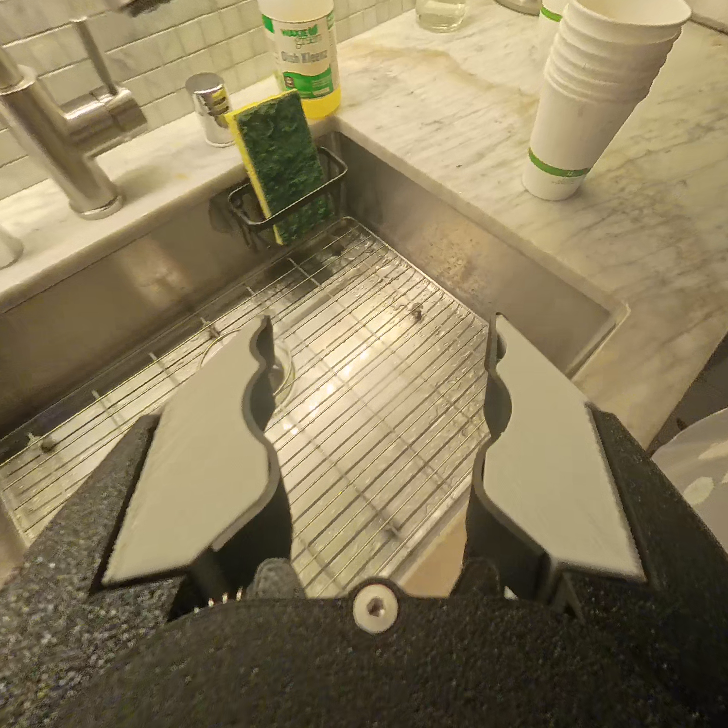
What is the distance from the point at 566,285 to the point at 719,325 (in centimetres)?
13.6

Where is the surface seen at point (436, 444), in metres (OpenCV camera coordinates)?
(0.091, 0.098, 0.475)

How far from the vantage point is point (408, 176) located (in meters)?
0.467

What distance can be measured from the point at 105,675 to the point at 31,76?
0.454 metres

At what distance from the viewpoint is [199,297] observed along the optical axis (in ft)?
1.819

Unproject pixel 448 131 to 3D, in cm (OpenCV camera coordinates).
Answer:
(10.8, -29.1, 47.8)

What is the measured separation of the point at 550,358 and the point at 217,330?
45.0 centimetres

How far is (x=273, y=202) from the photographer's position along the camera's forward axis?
1.581ft

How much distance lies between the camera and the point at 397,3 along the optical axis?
595mm

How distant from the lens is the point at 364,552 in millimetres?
425

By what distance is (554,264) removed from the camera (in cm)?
38.7

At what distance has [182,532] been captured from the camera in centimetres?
6.8

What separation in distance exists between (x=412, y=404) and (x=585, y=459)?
42.5cm

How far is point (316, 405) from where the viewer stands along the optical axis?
50.5 centimetres

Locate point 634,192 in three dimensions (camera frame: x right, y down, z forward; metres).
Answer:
(0.308, -0.194, 0.420)

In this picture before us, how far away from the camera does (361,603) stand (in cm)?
5.6

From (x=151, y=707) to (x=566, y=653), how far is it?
48 millimetres

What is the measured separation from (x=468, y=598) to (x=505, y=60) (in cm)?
71.1
